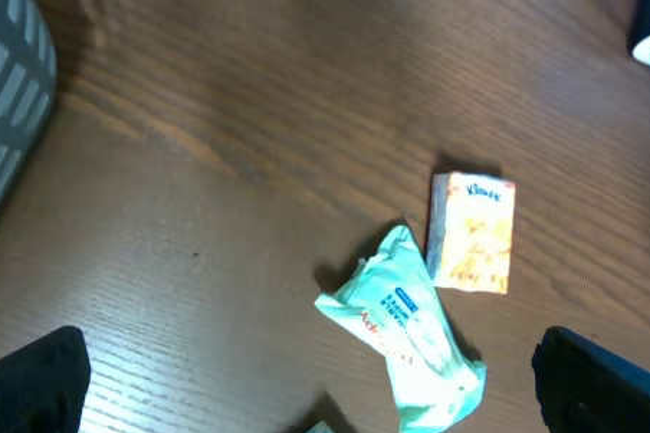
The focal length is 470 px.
Identify whether the green packet at <384, 305> is left or right of the gripper in the image.
Answer: Right.
how far forward along the tool axis is the green packet at <384, 305> relative to the finger tips
Answer: ~14.7 cm.
